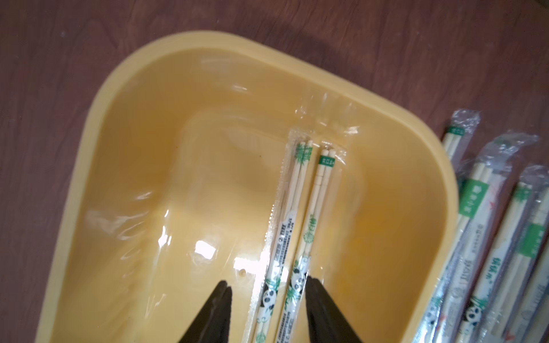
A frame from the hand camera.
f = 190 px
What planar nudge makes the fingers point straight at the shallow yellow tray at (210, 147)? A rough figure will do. Just 0.04 m to the left and 0.04 m up.
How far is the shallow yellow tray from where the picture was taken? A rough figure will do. 0.14 m or so.
